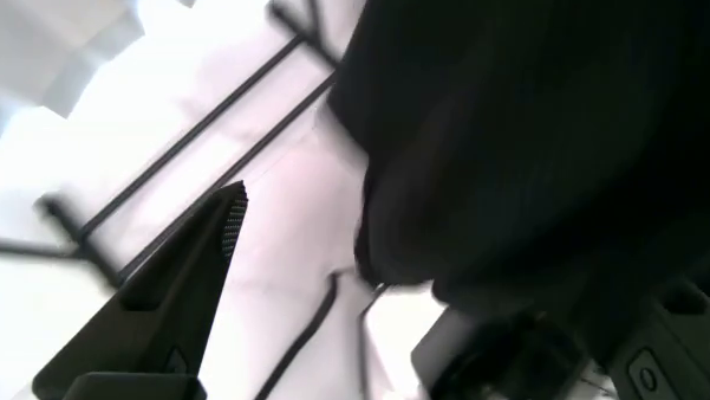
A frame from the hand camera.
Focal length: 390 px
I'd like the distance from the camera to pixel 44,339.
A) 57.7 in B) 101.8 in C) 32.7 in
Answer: C
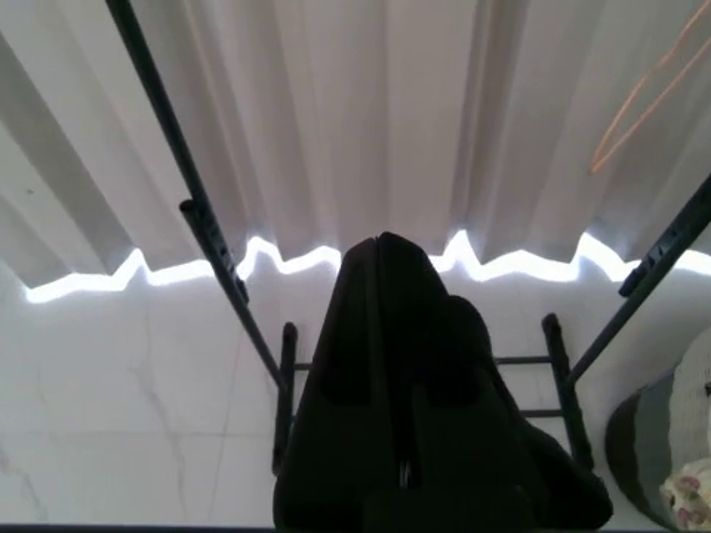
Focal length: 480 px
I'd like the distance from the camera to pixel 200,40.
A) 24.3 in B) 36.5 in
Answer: B
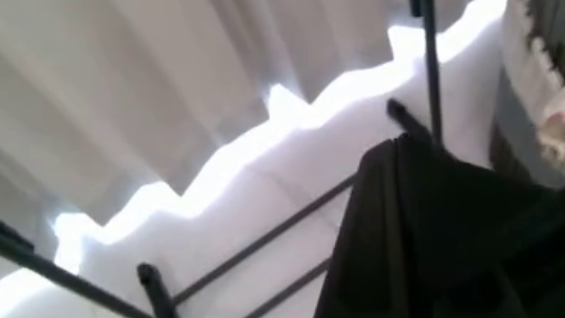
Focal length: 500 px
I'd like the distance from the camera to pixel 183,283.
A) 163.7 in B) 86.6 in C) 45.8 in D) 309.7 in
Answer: C
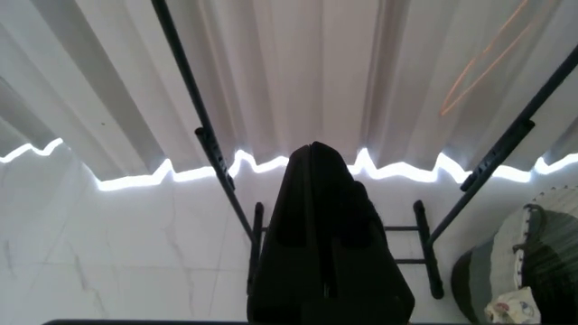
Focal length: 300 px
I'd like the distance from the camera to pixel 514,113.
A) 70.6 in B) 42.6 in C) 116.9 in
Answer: B
